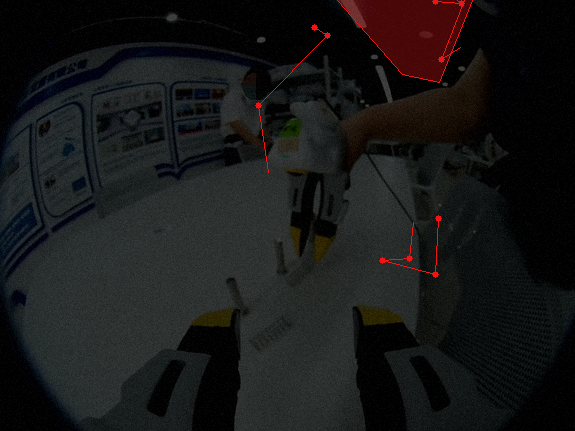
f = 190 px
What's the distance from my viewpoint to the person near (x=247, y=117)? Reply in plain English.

The range from the camera to the person near (x=247, y=117) is 134.5 centimeters.

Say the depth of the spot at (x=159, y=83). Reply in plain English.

The spot at (x=159, y=83) appears at a camera distance of 134.0 centimeters.

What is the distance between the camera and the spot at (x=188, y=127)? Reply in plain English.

The spot at (x=188, y=127) has a depth from the camera of 190.6 centimeters.

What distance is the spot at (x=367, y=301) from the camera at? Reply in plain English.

From the lens, the spot at (x=367, y=301) is about 22.1 centimeters away.

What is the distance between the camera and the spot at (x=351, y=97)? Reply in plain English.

From where the picture was taken, the spot at (x=351, y=97) is about 266.2 centimeters away.

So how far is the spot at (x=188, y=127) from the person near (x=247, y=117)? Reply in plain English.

The vector from the spot at (x=188, y=127) to the person near (x=247, y=117) has a length of 113.8 centimeters.

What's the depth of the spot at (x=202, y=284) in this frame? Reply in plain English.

The range from the camera to the spot at (x=202, y=284) is 26.4 centimeters.

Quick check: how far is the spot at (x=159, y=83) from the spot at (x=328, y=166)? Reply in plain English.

From the spot at (x=159, y=83) to the spot at (x=328, y=166) it is 245.1 centimeters.

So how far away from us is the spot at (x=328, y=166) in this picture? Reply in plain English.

The photo places the spot at (x=328, y=166) at a depth of 18.7 centimeters.

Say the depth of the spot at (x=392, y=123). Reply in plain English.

Relative to the camera, the spot at (x=392, y=123) sits at a depth of 21.4 centimeters.

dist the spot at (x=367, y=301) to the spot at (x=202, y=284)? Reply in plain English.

The distance from the spot at (x=367, y=301) to the spot at (x=202, y=284) is 24.4 centimeters.

